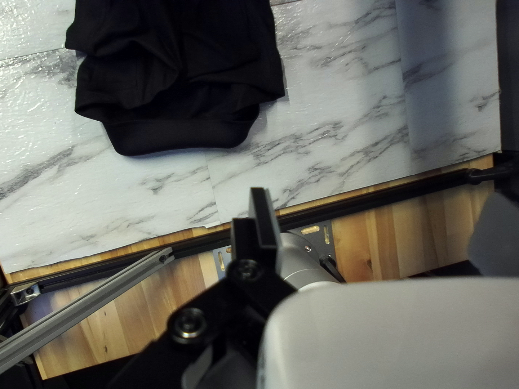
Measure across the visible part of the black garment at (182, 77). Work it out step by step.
Physical size ~ 26.2 cm
Opposite edges: (78, 77), (282, 77)
Size in the image = 282 - 78 = 204 px
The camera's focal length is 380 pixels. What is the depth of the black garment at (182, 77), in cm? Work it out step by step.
Depth = focal length * physical size / size in the image = 380 * 26.2 / 204 = 48.8 cm
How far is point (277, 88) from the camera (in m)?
0.509
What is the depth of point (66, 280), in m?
0.527
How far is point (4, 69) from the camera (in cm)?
47.2
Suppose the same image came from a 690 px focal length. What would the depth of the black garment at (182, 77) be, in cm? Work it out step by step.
Depth = focal length * physical size / size in the image = 690 * 26.2 / 204 = 88.6 cm
